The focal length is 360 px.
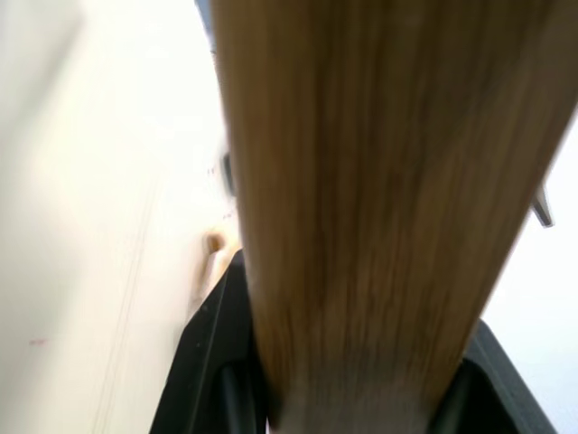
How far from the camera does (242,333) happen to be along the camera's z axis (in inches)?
2.37

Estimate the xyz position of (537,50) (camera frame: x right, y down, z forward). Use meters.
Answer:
(0.026, -0.017, 0.036)

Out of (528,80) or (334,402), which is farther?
(334,402)

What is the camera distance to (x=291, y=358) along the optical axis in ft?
0.185

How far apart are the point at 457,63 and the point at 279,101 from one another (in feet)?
0.063

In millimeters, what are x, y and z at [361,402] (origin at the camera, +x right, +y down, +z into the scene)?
(13, 31, 60)

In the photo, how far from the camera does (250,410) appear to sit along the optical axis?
0.192 ft

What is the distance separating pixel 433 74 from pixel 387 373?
45 mm

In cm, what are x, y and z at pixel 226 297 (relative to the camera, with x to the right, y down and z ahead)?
(-1.1, 1.5, 6.8)

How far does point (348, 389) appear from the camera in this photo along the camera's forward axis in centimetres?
5.8

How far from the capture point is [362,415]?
62mm

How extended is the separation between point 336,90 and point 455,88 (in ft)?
0.042

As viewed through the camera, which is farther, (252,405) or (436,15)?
(252,405)

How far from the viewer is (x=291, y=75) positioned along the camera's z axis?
1.48 inches

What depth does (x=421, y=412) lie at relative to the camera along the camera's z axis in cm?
6.2

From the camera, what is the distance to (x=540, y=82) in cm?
3.7

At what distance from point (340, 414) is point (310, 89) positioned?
0.054m

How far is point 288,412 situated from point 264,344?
0.016 m

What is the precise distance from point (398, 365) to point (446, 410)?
1.4cm

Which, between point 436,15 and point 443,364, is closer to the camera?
point 436,15

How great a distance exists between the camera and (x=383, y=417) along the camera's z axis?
6.2 centimetres
